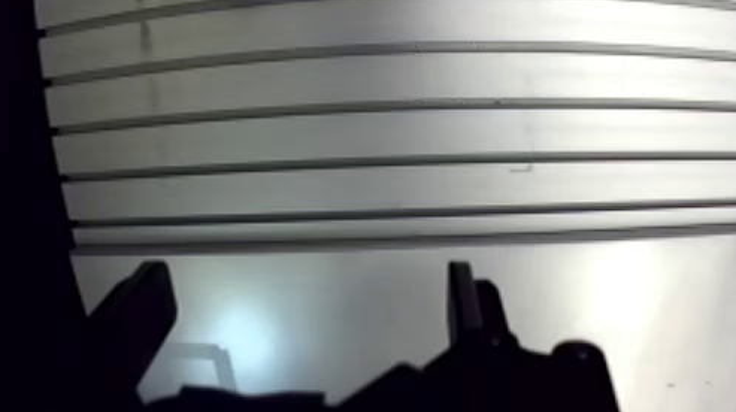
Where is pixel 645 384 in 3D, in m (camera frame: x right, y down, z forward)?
(0.311, 0.203, 0.570)

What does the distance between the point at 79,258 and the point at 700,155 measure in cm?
64.2

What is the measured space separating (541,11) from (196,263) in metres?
0.396

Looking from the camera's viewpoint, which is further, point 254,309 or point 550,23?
point 254,309

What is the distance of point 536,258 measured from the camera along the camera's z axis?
1.724 ft

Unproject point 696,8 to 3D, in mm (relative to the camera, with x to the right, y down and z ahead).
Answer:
(298, -184, 440)

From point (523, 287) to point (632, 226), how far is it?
0.125 m

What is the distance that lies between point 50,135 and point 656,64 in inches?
23.44

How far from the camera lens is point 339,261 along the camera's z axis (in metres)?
0.537

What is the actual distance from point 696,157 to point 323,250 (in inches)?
14.79

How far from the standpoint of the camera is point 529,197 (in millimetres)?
515

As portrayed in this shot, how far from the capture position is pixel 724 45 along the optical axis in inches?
17.66

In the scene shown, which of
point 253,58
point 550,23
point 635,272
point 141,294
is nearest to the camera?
point 141,294

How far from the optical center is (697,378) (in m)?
0.563

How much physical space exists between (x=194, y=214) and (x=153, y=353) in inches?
15.63

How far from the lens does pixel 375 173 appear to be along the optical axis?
1.689 feet

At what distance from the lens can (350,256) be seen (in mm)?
535

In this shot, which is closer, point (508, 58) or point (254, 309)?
point (508, 58)

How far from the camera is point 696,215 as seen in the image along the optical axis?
0.510 m

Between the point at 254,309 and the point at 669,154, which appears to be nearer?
the point at 669,154

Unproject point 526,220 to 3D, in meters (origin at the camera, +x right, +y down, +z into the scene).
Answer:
(0.148, 0.013, 0.523)

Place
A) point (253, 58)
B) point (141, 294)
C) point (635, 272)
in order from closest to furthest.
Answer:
point (141, 294), point (253, 58), point (635, 272)

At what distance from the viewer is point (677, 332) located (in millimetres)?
544
